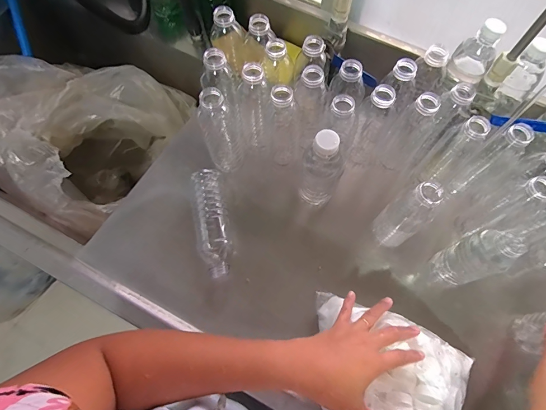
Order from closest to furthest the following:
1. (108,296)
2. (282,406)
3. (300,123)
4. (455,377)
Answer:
(455,377), (282,406), (108,296), (300,123)

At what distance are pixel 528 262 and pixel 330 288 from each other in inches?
13.49

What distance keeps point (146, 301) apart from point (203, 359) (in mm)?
211

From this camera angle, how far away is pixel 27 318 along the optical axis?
1406 millimetres

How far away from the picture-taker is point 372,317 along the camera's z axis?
0.392m

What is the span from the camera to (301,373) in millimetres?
327

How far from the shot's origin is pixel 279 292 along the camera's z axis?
1.661 feet

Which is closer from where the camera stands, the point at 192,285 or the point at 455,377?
the point at 455,377

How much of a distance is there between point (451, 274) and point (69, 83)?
2.884 feet

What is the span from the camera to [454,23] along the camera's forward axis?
0.565 meters

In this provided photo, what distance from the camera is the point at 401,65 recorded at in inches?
17.92

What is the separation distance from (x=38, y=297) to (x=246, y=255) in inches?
50.48

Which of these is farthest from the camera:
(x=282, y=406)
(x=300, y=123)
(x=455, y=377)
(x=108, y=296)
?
(x=300, y=123)

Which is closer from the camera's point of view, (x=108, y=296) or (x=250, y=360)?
(x=250, y=360)

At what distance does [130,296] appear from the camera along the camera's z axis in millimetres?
506

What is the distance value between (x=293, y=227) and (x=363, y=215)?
0.734 feet

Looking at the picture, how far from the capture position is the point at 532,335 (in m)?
0.441

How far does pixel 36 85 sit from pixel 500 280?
1.030 meters

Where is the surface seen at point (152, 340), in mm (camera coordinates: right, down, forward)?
(-124, 141, 346)

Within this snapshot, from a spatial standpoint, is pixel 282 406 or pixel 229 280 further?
pixel 229 280

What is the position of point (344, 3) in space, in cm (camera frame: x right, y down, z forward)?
(10.7, -29.6, 46.6)

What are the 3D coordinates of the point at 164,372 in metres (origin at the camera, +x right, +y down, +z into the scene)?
(-0.106, 0.166, 0.327)

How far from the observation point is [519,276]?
0.518 m
